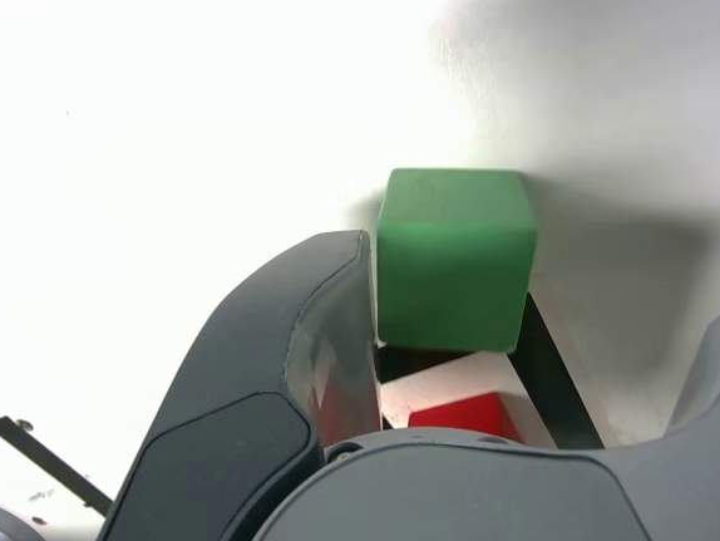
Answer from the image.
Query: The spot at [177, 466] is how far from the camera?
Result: 65 mm
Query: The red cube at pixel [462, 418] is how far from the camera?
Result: 200 mm
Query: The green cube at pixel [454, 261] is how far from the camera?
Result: 121 mm
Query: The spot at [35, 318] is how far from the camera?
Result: 217 mm
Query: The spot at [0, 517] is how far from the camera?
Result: 311 mm
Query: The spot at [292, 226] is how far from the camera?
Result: 174 mm
